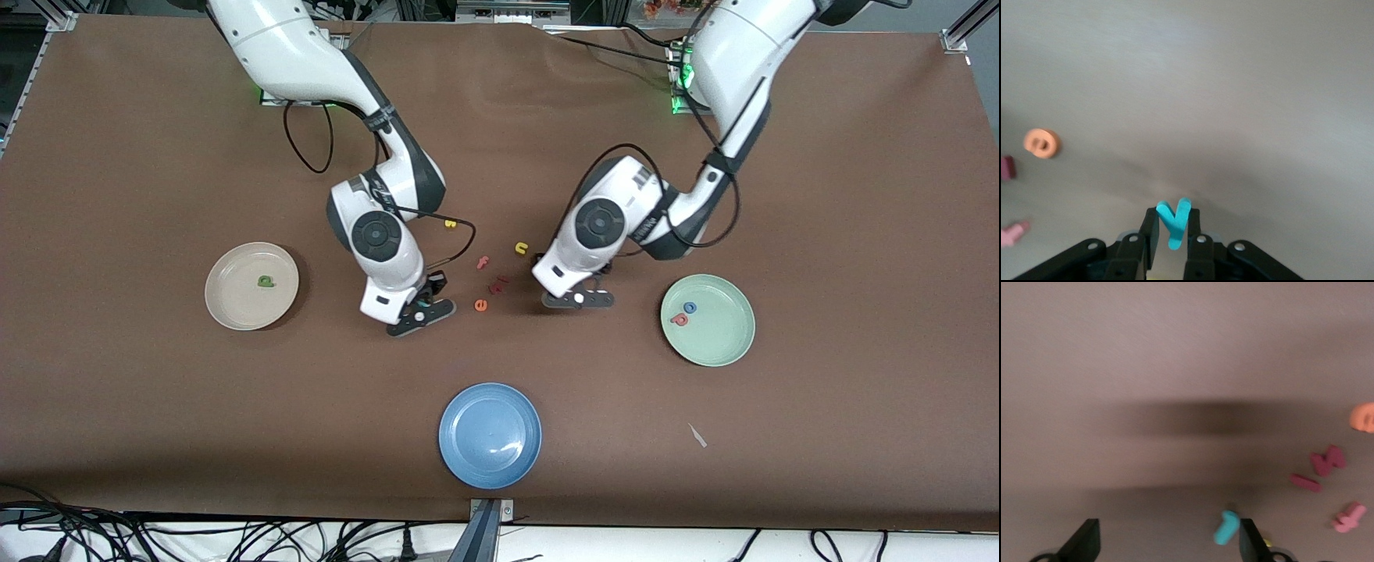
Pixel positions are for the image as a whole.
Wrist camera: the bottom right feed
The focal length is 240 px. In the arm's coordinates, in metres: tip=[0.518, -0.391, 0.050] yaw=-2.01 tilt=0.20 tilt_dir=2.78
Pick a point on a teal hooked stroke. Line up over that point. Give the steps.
Teal hooked stroke: at (1226, 528)
Spot straight below the gripper: (1173, 482)
Error right in the picture ≈ 0.050 m
Error up in the picture ≈ -0.047 m
Picture right, in the arm's axes = (cos(yaw), sin(yaw)) = (cos(-2.01), sin(-2.01)) = (-0.425, -0.905)
Picture up, in the arm's axes = (-sin(yaw), cos(yaw)) = (0.905, -0.425)
Move = error right × picture right + error up × picture up = 0.050 × (-0.425, -0.905) + (-0.047) × (0.905, -0.425) = (-0.064, -0.025) m
Goal = tip + move = (0.518, -0.391) + (-0.064, -0.025) = (0.454, -0.416) m
Length of the move = √((-0.064)² + (-0.025)²) = 0.069 m
Lined up before the move (within 0.02 m)? 0.069 ≥ 0.02, so no
